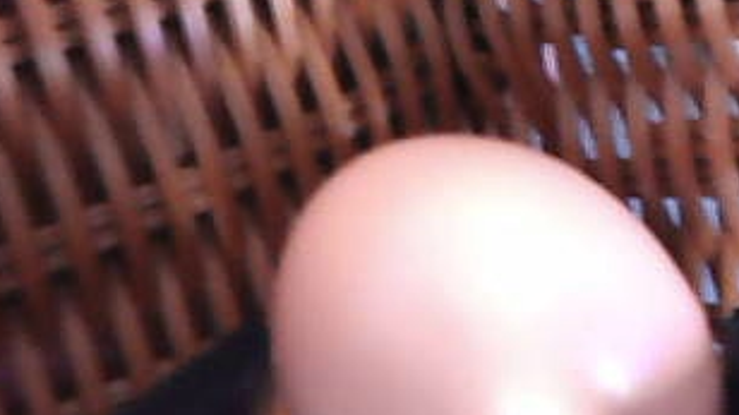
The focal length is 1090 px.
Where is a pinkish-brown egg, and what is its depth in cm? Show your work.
Pixel: (495, 358)
Opposite edges: (279, 380), (718, 380)
Apparent span = 718 - 279 = 439 px
Real span ≈ 4.4 cm
Depth = focal length × real span / apparent span = 1090 × 4.4 / 439 = 10.9 cm
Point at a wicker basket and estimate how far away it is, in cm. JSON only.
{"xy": [111, 15], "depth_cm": 12.3}
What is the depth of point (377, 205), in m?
0.108
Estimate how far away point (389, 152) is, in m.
0.115
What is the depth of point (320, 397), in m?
0.106
